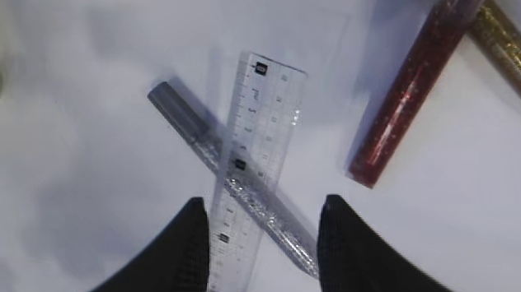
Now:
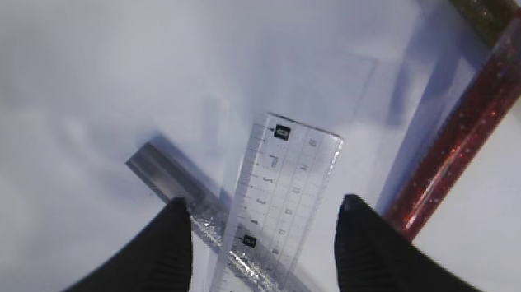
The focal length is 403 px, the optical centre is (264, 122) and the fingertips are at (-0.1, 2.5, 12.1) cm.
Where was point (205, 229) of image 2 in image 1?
[207, 154]
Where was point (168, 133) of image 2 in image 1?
[178, 71]
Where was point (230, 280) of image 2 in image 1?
[226, 199]
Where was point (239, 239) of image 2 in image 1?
[232, 162]
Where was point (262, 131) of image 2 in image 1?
[246, 67]
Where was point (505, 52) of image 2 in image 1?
[445, 2]
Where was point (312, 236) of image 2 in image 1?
[290, 163]
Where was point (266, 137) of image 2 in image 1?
[249, 73]
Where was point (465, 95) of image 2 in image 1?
[415, 43]
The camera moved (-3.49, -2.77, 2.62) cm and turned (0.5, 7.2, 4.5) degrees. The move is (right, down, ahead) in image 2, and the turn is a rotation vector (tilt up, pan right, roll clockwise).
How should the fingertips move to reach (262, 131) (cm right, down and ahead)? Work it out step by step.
Match in image 1: (246, 67)
Lens distortion: small
Corrected for the turn = (246, 67) rotated by (-0.5, -7.2, -4.5) degrees = (191, 73)
Parallax in x = 191 - 262 = -71 px
Pixels from centre = 191 - 264 = -73 px
Depth = (focal length * move right - pixels from centre * move ahead) / parallax = (403 * (-3.49) - (-73) * 2.62) / (-71) = (-1406.47 - (-191.26)) / (-71) = -1215.21 / (-71) = 17.1 cm
Right of the camera = (x - centre x) * depth / focal length = (262 - 264) * 17.1 / 403 = -0.1 cm
Down from the camera = (y - centre y) * depth / focal length = (131 - 122) * 17.1 / 403 = 0.4 cm
From the fingertips = (right, down, depth) - fingertips = (-0.1, 0.4, 17.1) - (-0.1, 2.5, 12.1) = (0.0, -2.1, 5.0) cm
If I closed now, would that point be between the fingertips? no
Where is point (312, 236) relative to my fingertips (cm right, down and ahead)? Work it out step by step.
Match in image 1: (290, 163)
Lens distortion: small
Corrected for the turn = (290, 163) rotated by (-0.5, -7.2, -4.5) degrees = (243, 166)
Parallax in y = 166 - 236 = -70 px
Pixels from centre = 166 - 122 = 44 px
Depth = (focal length * move down - pixels from centre * move ahead) / parallax = (403 * (-2.77) - 44 * 2.62) / (-70) = (-1116.31 - 115.28) / (-70) = -1231.59 / (-70) = 17.6 cm
Right of the camera = (x - centre x) * depth / focal length = (312 - 264) * 17.6 / 403 = 2.1 cm
Down from the camera = (y - centre y) * depth / focal length = (236 - 122) * 17.6 / 403 = 5.0 cm
From the fingertips = (right, down, depth) - fingertips = (2.1, 5.0, 17.6) - (-0.1, 2.5, 12.1) = (2.2, 2.5, 5.5) cm
If I closed now, would that point be between the fingertips? no
